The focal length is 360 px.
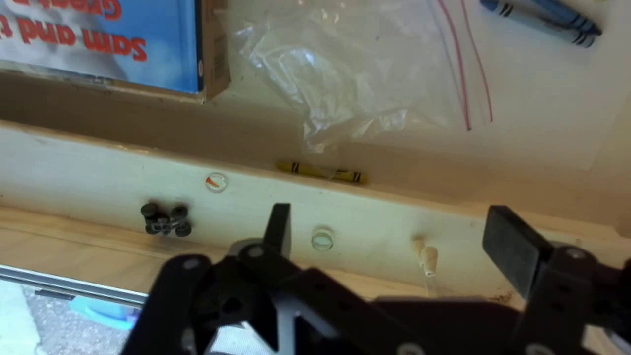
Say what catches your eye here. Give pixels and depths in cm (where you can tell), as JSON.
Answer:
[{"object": "plastic bag", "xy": [345, 74]}, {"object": "clear glass gem", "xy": [323, 238]}, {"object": "white windowsill", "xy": [89, 173], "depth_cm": 29.7}, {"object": "small black toy", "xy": [167, 219], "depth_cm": 29.8}]

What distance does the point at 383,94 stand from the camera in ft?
1.023

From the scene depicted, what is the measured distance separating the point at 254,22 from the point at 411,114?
0.503ft

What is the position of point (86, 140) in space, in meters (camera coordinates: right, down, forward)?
(-0.182, -0.030, 0.285)

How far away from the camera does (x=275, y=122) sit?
0.338m

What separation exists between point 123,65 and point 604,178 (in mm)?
415

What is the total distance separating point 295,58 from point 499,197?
24.8 centimetres

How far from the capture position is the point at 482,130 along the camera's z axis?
0.321 m

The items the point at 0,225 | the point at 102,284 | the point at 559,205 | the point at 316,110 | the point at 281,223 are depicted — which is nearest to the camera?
the point at 281,223

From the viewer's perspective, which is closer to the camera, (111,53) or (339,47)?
(111,53)

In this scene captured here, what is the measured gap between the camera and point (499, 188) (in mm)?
349

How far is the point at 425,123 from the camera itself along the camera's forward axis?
323mm

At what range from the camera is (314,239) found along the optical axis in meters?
0.307

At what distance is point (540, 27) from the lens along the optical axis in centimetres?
27.1

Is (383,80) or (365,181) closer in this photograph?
(383,80)

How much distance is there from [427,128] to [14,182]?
14.26 inches

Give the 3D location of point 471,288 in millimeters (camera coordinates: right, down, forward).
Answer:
(137, 98, 322)

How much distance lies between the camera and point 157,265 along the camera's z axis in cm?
30.3
